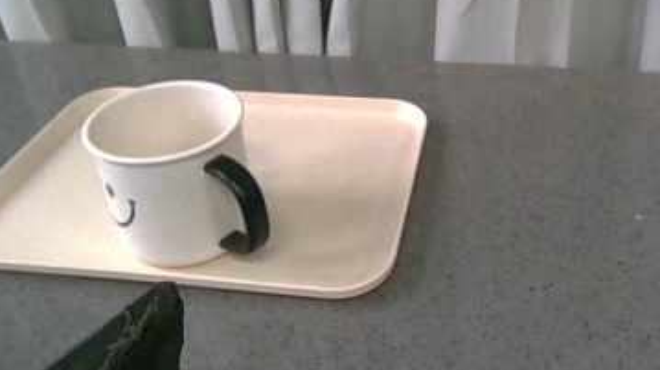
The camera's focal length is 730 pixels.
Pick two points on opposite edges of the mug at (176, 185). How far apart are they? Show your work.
Actual size ≈ 12.0 cm
Endpoints: (153, 85), (194, 261)
Apparent size = √((194 − 153)² + (261 − 85)²) = 181 px
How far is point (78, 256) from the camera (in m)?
0.47
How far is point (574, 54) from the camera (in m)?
0.69
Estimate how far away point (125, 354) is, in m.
0.08
